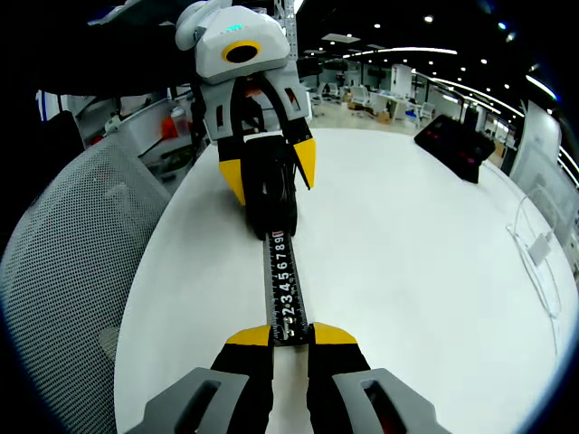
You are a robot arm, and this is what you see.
What distance separates the tape measure from the camera? Answer: The tape measure sits 118 mm from the camera.
Measure the width of the tape measure from the image. Answer: The tape measure measures 24 mm across.
